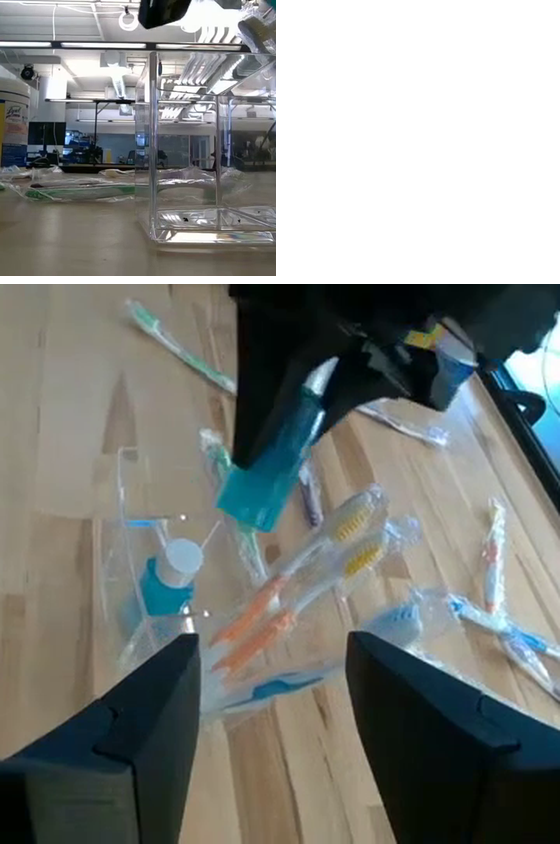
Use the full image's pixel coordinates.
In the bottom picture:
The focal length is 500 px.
how far ahead along the gripper direction is the tube @ (255, 488) Answer: Something like 14.6 cm.
